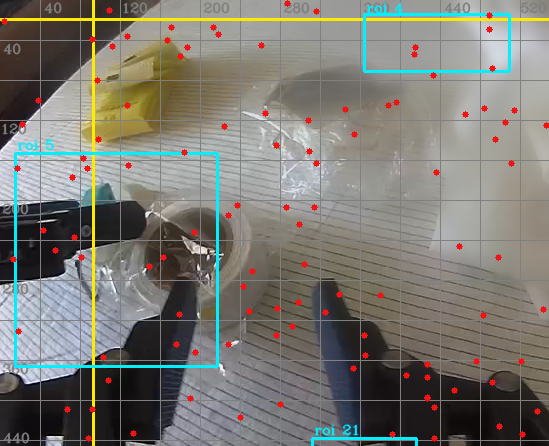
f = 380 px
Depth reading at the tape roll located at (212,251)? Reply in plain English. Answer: From where the picture was taken, the tape roll located at (212,251) is about 0.168 m away.
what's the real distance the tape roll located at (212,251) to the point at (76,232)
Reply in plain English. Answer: The distance of the tape roll located at (212,251) from the point at (76,232) is about 0.060 m.
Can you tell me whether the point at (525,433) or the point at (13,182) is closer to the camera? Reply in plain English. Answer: Depth-wise, of the point at (525,433) and the point at (13,182), the nearer is the point at (525,433).
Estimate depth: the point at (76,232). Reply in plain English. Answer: The point at (76,232) lies at roughly 0.140 m from the camera.
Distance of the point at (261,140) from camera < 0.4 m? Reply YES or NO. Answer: YES.
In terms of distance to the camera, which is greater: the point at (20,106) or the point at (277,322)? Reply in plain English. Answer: Out of the point at (20,106) and the point at (277,322), the one further from the camera is the point at (20,106).
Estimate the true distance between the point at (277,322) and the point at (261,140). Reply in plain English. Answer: The distance of the point at (277,322) from the point at (261,140) is about 0.119 m.
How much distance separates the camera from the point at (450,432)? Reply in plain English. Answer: Along the camera's viewing axis, the point at (450,432) is 0.069 m out.
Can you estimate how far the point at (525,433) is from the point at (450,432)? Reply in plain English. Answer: The point at (450,432) and the point at (525,433) are 0.017 m apart.
